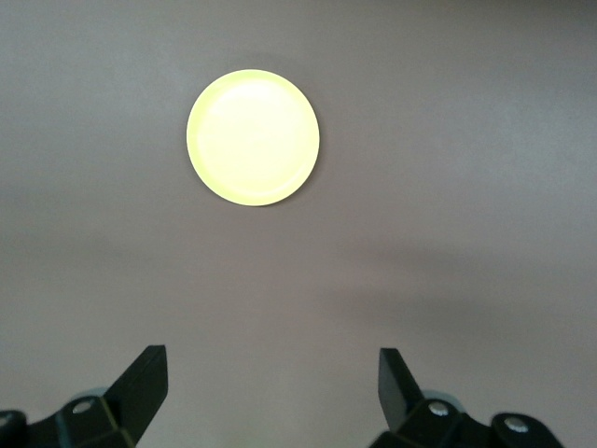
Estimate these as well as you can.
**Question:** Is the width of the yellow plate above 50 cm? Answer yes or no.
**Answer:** no

